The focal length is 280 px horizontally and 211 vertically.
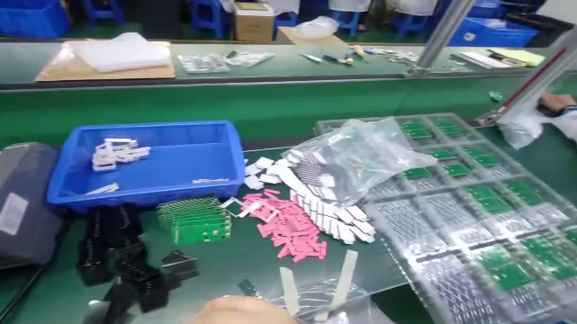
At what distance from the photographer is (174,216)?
1.341 feet

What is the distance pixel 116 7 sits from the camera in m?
2.91

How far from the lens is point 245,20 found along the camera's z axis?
295.5 centimetres

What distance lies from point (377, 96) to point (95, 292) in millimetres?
998

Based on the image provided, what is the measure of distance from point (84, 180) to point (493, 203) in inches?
27.95

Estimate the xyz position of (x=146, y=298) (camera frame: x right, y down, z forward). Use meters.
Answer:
(-0.162, 0.208, 0.330)

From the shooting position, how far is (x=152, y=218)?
1.347 ft

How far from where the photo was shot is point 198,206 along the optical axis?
42.3cm

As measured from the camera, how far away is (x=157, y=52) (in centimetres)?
87.5

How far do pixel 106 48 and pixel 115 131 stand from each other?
0.59 meters

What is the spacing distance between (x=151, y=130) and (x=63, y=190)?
18.2 cm

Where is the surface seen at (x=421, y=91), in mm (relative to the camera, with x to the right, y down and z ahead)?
(494, -352, 1025)

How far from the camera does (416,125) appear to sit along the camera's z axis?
680 millimetres

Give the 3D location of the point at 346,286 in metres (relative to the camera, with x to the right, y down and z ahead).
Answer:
(0.076, 0.213, 0.375)

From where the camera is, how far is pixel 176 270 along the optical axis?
359mm

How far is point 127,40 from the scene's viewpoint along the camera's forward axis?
910 mm
